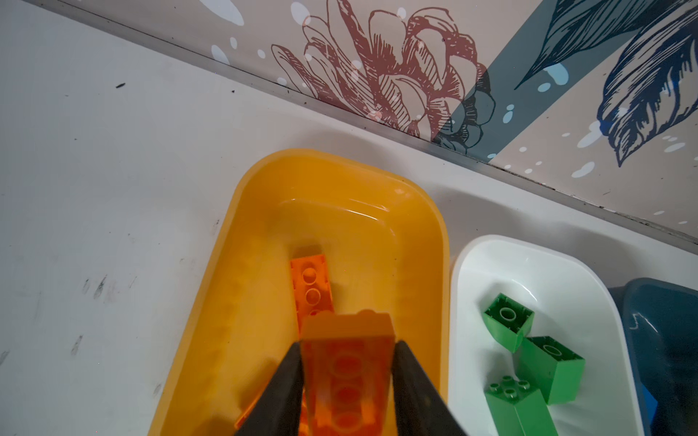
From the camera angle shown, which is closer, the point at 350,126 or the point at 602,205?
the point at 350,126

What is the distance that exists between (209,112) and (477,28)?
265mm

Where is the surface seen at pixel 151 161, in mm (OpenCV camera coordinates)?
(-179, -43, 223)

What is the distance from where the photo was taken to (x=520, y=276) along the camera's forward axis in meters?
0.253

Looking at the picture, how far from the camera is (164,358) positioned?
0.183 metres

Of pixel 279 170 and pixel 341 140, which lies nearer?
pixel 279 170

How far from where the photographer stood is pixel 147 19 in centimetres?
27.0

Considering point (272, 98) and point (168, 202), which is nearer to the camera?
point (168, 202)

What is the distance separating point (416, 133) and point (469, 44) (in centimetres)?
11.2

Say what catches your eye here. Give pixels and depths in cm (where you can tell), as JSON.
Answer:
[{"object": "orange brick", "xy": [348, 373]}, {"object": "yellow tub", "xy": [242, 242], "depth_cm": 18.5}]

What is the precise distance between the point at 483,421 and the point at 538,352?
0.075 m

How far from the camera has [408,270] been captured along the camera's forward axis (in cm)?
22.6

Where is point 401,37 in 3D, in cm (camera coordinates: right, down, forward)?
(5.1, -15.7, 23.6)

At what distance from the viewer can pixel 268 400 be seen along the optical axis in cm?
6.6

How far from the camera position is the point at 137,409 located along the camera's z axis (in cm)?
17.1

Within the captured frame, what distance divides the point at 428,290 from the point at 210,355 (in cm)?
16.4

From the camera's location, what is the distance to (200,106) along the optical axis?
25.0cm

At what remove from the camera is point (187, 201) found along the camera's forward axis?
220 millimetres
